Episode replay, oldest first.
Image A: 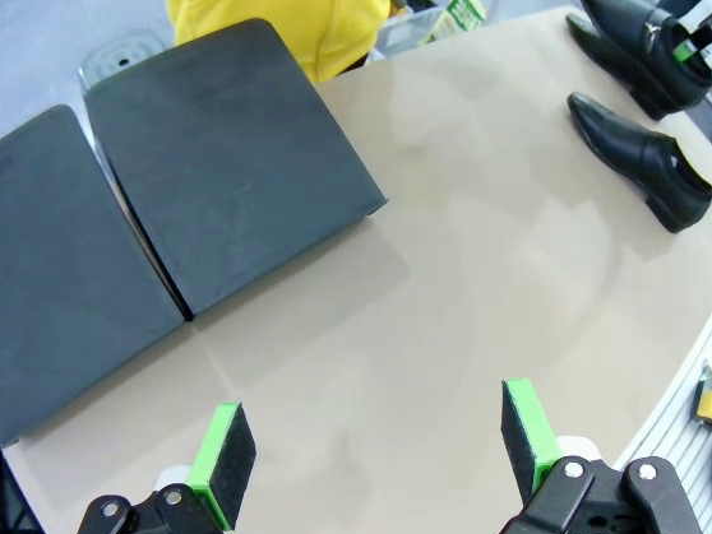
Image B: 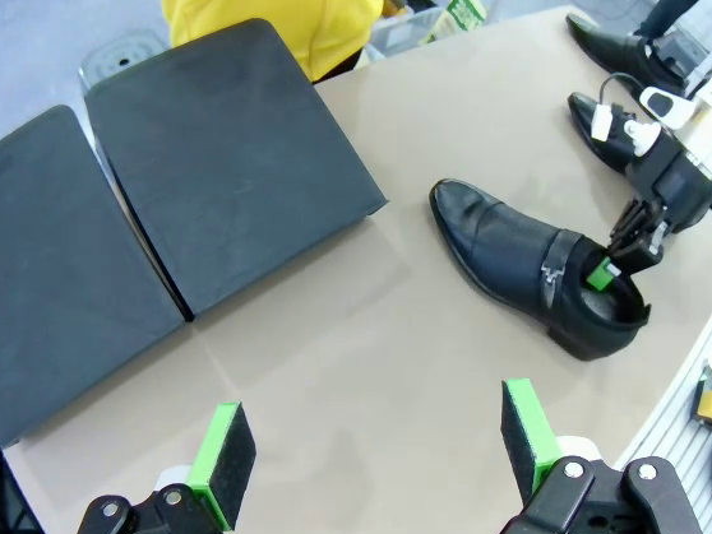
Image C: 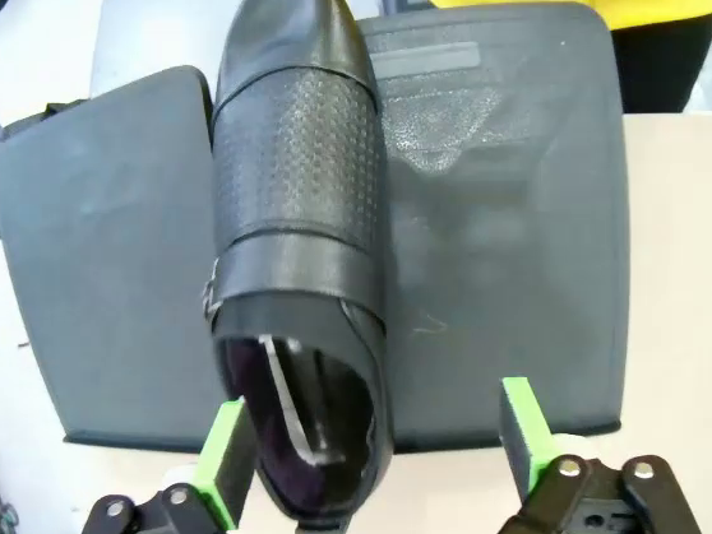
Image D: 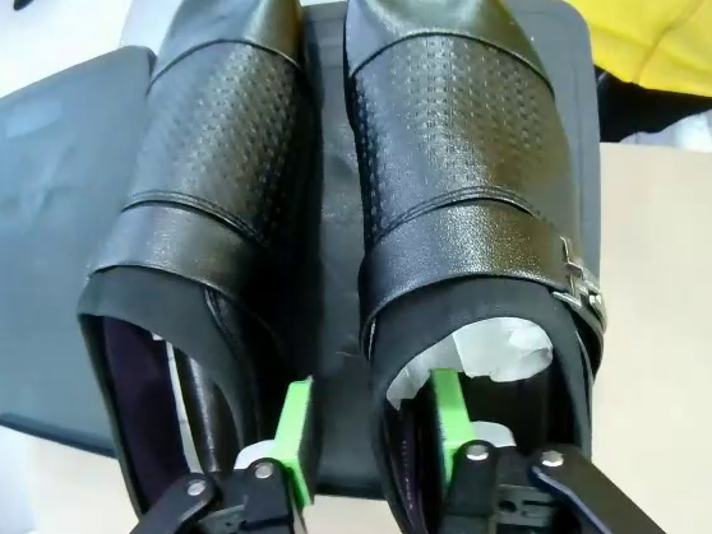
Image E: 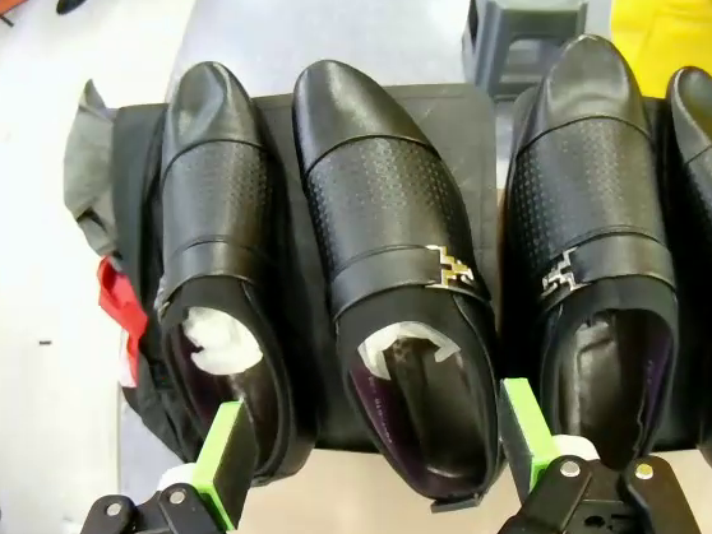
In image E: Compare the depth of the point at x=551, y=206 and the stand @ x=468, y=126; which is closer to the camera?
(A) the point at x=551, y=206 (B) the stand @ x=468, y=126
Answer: A
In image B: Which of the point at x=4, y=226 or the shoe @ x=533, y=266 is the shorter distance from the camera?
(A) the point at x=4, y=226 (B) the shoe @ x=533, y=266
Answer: A
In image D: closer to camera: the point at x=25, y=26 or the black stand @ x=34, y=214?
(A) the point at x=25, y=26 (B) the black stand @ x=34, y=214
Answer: B
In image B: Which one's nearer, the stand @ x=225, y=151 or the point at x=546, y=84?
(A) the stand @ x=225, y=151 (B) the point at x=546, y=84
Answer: A
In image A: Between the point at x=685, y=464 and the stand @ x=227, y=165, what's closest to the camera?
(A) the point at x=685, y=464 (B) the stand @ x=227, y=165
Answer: B
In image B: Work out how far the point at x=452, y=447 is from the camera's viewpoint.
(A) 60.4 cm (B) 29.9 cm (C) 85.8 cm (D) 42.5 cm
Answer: D
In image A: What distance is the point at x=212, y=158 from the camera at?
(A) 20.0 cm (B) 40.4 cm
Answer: B
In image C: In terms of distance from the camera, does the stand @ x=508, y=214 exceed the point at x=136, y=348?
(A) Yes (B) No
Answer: B
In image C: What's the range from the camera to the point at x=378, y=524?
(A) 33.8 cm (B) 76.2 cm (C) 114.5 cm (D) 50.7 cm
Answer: A
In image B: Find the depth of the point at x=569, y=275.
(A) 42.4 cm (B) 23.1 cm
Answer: A
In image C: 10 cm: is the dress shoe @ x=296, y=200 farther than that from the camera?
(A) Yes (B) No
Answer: A
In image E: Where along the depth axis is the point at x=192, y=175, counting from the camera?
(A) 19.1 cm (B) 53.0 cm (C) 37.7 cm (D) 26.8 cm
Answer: D
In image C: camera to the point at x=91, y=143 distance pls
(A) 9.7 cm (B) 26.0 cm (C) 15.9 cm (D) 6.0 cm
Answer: B
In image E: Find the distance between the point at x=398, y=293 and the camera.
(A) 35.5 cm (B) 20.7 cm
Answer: B
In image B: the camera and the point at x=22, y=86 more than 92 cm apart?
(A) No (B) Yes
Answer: B
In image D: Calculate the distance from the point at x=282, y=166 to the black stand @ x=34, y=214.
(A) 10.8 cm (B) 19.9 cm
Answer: B
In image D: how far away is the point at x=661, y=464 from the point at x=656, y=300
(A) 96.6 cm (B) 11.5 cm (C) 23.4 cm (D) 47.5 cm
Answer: B
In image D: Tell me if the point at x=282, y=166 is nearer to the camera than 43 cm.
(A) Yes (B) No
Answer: A
